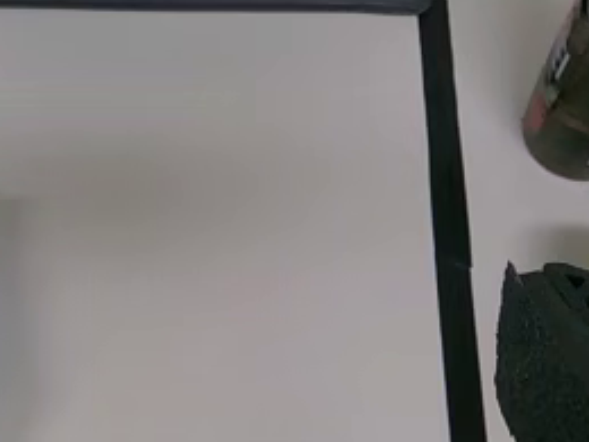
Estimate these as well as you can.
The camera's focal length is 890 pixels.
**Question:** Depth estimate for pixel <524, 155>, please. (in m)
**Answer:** 0.512 m

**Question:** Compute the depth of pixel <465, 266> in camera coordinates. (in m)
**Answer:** 0.480 m

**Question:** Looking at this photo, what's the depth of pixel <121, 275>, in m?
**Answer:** 0.468 m

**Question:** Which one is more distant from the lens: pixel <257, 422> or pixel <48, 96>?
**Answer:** pixel <48, 96>

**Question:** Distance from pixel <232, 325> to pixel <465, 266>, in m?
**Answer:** 0.129 m

